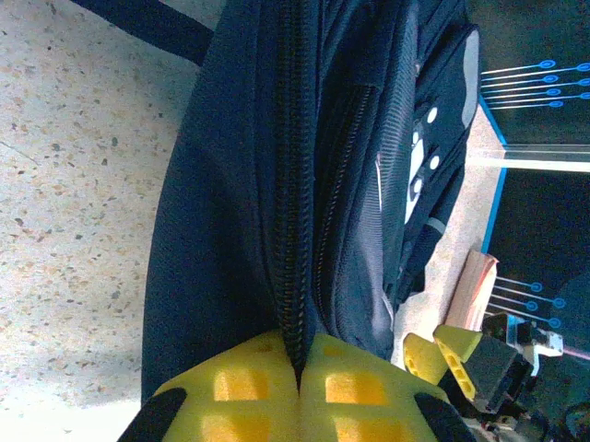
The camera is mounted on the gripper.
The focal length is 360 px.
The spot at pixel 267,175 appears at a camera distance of nine centimetres.
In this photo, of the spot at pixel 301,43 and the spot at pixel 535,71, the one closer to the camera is the spot at pixel 301,43.
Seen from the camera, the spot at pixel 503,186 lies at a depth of seventy-five centimetres.
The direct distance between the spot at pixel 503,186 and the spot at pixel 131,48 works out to seventy-eight centimetres.
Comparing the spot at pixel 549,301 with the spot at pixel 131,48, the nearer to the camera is the spot at pixel 131,48.
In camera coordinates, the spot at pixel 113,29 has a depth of eighteen centimetres.
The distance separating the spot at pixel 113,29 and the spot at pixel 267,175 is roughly fifteen centimetres.
